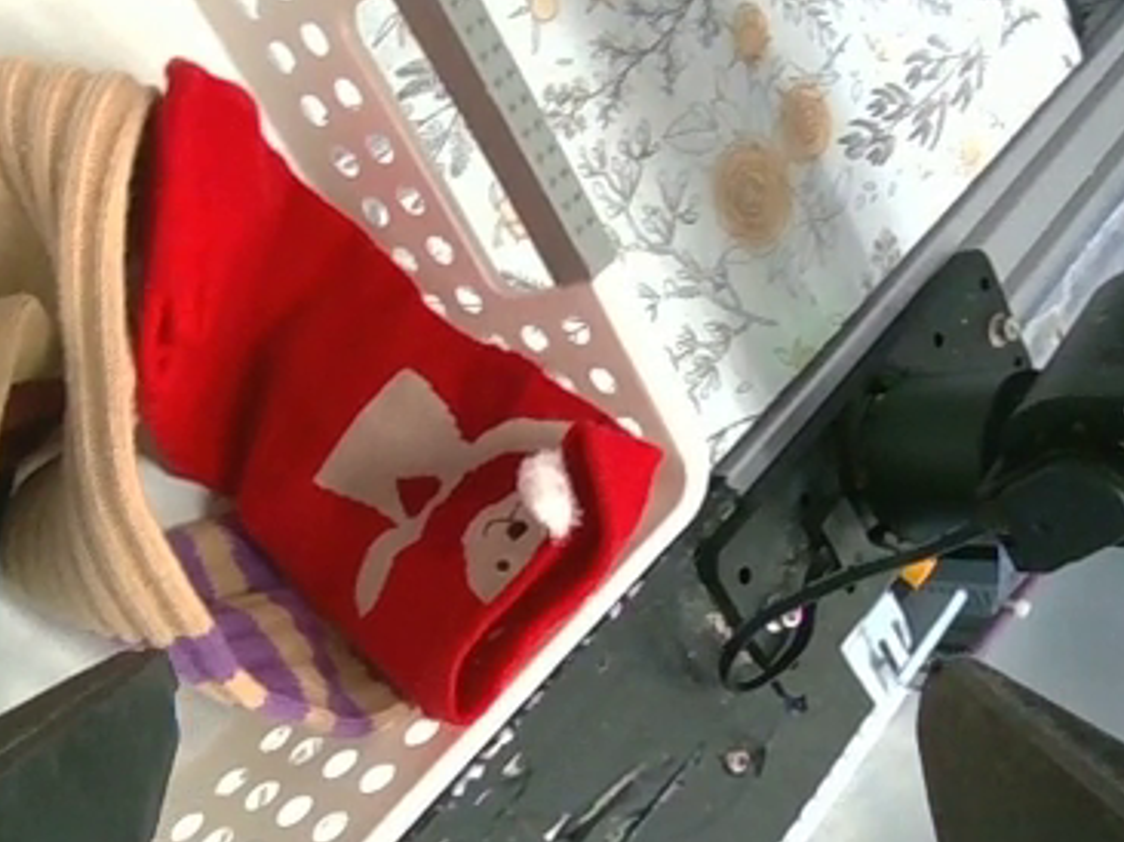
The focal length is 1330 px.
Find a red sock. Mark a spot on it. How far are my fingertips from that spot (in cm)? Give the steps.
Where the fingertips would meet: at (549, 678), depth ~ 14.9 cm
Red sock: at (440, 483), depth ~ 32.3 cm
Forward = object depth - fingertip depth = 32.3 - 14.9 = 17.4 cm
Right of the fingertips ~ -2.9 cm
Down from the fingertips ~ -2.6 cm
Distance = sqrt(forward**2 + right**2 + down**2) = sqrt(17.4**2 + (-2.9)**2 + (-2.6)**2) = 17.8 cm
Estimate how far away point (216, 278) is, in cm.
27.8
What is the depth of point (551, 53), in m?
0.412
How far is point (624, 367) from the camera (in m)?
0.325
